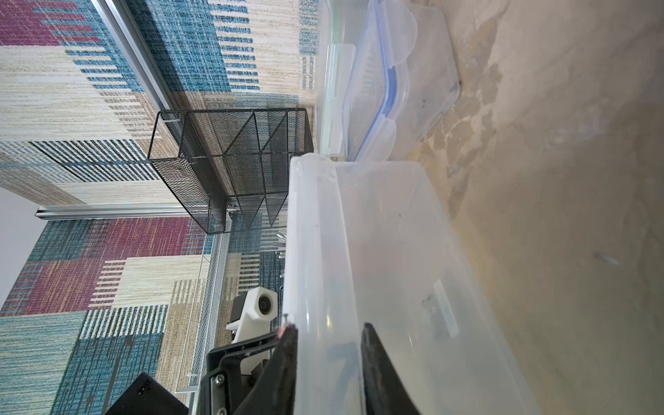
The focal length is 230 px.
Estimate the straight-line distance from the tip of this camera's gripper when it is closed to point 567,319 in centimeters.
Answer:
10.6

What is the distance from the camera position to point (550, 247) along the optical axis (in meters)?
0.109

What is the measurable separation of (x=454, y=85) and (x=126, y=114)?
2.138 feet

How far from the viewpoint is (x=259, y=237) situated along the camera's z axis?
0.836m

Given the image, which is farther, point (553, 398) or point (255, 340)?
point (255, 340)

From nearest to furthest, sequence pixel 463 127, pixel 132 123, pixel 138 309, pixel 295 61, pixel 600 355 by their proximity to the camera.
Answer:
pixel 600 355 → pixel 463 127 → pixel 295 61 → pixel 132 123 → pixel 138 309

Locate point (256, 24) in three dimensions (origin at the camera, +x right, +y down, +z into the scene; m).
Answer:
(-0.126, -0.298, 0.411)

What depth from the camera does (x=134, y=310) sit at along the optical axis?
27.11 inches

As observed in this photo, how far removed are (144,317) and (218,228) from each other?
0.323 m

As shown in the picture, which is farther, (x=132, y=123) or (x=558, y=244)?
(x=132, y=123)

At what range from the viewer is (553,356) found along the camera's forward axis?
0.360 feet

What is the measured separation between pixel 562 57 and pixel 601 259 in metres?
0.081

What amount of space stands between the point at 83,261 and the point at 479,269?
1054mm

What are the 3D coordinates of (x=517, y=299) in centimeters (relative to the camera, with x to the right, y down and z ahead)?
(10.3, 4.8, 12.7)

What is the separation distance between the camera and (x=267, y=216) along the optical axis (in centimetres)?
87.9

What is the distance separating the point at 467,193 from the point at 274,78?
465mm

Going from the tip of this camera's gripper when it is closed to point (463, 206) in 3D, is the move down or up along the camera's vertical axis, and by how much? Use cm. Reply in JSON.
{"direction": "up", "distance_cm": 5.0}

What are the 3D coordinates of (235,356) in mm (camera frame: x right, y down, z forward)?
(-71, 107, 177)

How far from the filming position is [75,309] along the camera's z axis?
0.672m

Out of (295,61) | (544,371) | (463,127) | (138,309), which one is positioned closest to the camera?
(544,371)

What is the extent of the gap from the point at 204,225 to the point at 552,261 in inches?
28.21

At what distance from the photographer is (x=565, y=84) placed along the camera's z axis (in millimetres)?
101

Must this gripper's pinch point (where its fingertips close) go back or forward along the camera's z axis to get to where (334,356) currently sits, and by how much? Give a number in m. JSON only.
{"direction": "back", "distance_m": 0.023}

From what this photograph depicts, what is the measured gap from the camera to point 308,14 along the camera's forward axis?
403 mm

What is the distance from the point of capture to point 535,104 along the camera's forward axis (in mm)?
114

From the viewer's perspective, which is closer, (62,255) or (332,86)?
(332,86)

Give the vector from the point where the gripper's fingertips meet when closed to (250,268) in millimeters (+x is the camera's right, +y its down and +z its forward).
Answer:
(-263, 147, 688)
